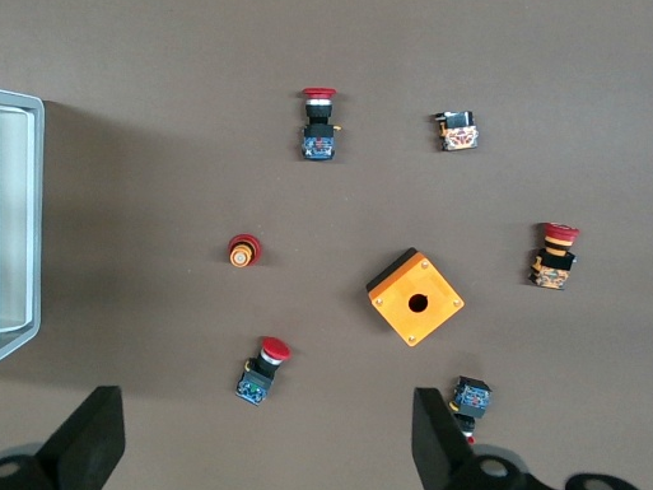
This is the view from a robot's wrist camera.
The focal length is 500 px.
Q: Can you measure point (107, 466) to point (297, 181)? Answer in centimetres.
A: ~46.5 cm.
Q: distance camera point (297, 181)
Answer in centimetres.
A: ~58.1 cm.
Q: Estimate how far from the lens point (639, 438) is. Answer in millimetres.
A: ~666 mm.
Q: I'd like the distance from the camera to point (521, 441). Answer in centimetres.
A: ~66.0 cm.
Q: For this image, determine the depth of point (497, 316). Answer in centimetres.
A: ~62.4 cm.
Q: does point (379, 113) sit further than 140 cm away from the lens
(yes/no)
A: No.
